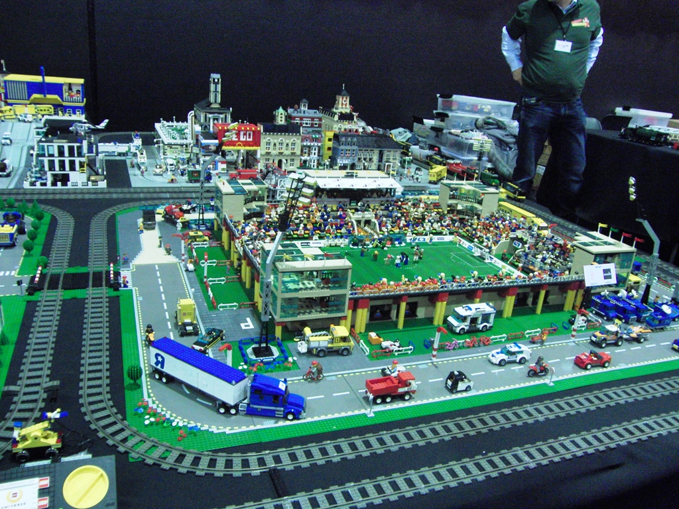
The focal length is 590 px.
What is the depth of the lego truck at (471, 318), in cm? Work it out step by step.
Edge pixels: (447, 321), (494, 315)
Physical span ≈ 14.5 cm
Apparent span = √((494 - 447)² + (321 - 315)²) = 47 px
Distance = focal length · physical span / apparent span = 590 · 14.5 / 47 = 182.0 cm
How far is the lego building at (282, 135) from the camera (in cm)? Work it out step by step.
Edge pixels: (280, 107), (280, 169)
Physical span ≈ 38.9 cm
Apparent span = 169 - 107 = 62 px
Distance = focal length · physical span / apparent span = 590 · 38.9 / 62 = 370.2 cm
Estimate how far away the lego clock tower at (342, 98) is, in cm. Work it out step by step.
Edge pixels: (343, 84), (337, 112)
Physical span ≈ 20.8 cm
Apparent span = √((343 - 337)² + (112 - 84)²) = 29 px
Distance = focal length · physical span / apparent span = 590 · 20.8 / 29 = 423.2 cm
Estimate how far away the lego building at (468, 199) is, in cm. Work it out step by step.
Edge pixels: (438, 194), (498, 201)
Physical span ≈ 27.6 cm
Apparent span = √((498 - 438)² + (201 - 194)²) = 60 px
Distance = focal length · physical span / apparent span = 590 · 27.6 / 60 = 271.4 cm
